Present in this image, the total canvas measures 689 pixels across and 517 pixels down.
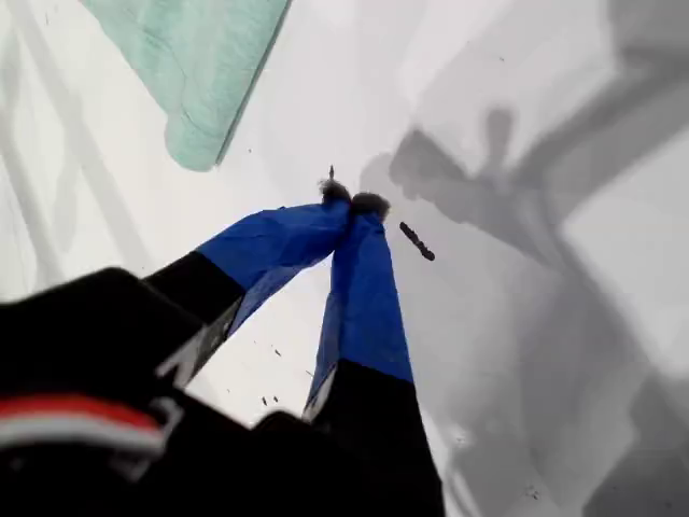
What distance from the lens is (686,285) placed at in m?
0.141

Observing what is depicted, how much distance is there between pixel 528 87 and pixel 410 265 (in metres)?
0.074

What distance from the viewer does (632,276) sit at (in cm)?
14.9

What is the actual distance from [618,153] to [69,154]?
37.9 centimetres

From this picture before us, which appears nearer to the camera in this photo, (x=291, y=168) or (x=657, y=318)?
(x=657, y=318)

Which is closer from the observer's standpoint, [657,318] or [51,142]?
[657,318]

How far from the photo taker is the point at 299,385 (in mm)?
261

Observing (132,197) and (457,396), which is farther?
(132,197)

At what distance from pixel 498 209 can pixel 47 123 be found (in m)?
0.381

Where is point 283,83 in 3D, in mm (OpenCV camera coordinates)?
(-25, -76, 228)

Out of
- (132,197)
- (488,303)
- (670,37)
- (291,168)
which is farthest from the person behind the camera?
(132,197)

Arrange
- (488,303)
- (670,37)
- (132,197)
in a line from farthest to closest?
(132,197) > (488,303) > (670,37)

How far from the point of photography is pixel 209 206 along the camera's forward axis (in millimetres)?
285

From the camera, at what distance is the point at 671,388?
14.8 cm

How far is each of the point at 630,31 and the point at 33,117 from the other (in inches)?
17.34

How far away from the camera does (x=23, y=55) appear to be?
42.3 cm

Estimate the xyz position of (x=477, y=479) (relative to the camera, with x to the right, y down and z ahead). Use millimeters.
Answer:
(51, 82, 197)

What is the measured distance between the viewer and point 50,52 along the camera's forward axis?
1.270 feet

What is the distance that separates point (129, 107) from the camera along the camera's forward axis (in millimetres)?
323

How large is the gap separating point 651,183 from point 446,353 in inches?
3.51

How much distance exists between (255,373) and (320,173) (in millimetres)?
122

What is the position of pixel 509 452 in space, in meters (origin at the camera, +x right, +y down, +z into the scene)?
(0.059, 0.068, 0.186)

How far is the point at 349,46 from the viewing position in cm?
20.1
